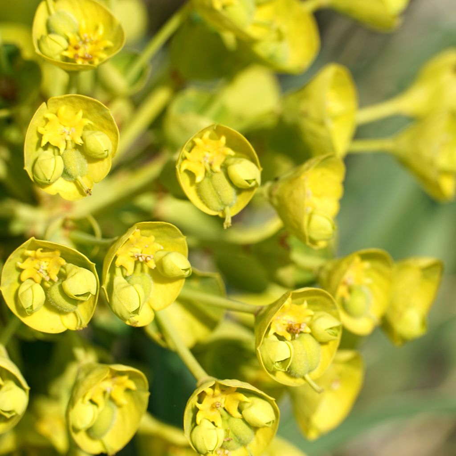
- Ignore everything else; how wide is the cup-shaped bract located at (x=70, y=145)?
- 1.5 cm wide.
- Determine the physical width of the green stem located at (x=158, y=41).
- About 0.2 cm, judging by the image.
- Depth estimate for the yellow flower located at (x=205, y=156), please.
- Roughly 15.0 cm from the viewpoint.
- Compute the depth of the cup-shaped bract located at (x=70, y=145) in camera coordinates.
- I'd say 14.7 cm.
